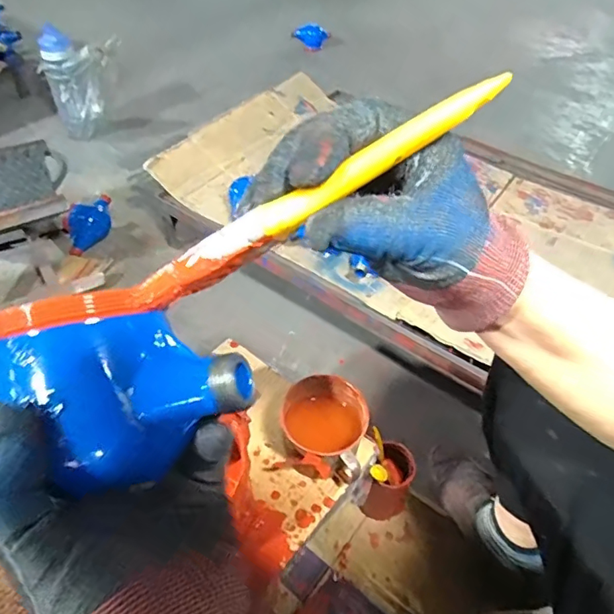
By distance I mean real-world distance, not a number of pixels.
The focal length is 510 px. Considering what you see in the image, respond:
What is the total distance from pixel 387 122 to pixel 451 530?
714 millimetres

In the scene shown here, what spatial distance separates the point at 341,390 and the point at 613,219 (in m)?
0.92

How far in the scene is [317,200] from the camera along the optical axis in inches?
8.41

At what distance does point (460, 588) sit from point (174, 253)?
2.945 ft

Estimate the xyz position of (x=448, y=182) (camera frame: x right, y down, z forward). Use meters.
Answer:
(0.064, -0.056, 0.228)

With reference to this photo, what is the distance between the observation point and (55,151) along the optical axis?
1505 millimetres

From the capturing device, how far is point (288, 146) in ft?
0.72

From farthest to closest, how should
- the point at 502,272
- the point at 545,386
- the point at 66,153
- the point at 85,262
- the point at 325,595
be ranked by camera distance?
the point at 66,153
the point at 85,262
the point at 325,595
the point at 545,386
the point at 502,272

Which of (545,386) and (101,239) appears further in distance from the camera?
(101,239)

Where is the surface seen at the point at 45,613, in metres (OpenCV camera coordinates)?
(-0.089, 0.105, 0.173)

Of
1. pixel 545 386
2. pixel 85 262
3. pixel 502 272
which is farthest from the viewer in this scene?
pixel 85 262

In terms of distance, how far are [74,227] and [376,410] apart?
2.734 ft

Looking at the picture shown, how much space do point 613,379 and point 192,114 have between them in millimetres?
1785

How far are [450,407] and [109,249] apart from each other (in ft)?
2.79

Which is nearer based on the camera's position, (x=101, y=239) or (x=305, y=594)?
(x=305, y=594)

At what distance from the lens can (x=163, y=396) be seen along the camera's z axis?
0.710 feet

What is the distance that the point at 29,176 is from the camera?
1.00m

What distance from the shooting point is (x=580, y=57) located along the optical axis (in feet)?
7.33

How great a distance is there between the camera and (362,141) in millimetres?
213

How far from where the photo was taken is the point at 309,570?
720 mm

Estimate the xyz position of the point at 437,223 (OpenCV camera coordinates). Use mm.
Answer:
(57, -37, 223)

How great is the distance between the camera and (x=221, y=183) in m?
1.20

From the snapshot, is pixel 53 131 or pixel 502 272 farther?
pixel 53 131
